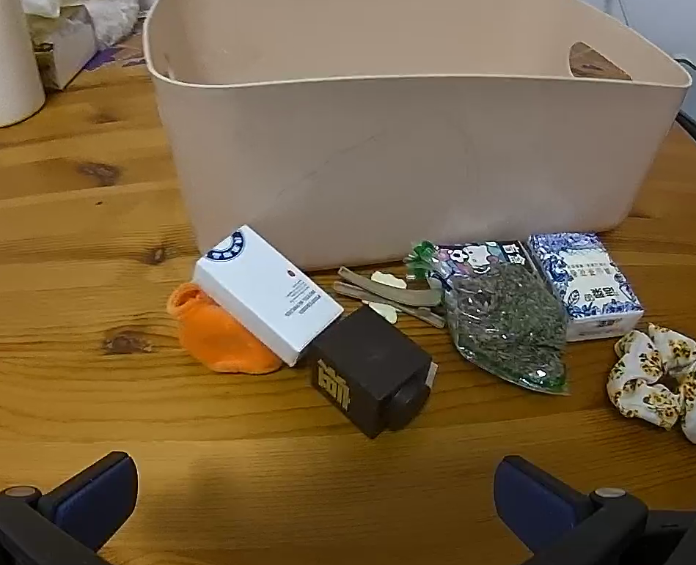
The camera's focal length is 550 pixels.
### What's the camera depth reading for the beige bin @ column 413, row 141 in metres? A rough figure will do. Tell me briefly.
Roughly 0.23 meters from the viewpoint.

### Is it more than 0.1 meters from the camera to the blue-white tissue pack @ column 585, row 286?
Yes

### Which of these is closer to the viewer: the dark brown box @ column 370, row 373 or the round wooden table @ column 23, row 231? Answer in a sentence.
The dark brown box sits closer.

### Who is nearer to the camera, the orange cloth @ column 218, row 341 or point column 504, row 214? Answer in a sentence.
The orange cloth @ column 218, row 341 is nearer the lens.

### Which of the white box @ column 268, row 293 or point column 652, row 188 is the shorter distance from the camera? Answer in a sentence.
The white box @ column 268, row 293 is closest.

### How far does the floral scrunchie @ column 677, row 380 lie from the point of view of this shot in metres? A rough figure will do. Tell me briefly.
Roughly 0.23 meters from the viewpoint.

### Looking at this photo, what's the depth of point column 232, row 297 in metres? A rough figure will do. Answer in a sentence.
It's 0.22 meters away.

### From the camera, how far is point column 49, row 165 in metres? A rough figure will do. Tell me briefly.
Depth: 0.36 meters.

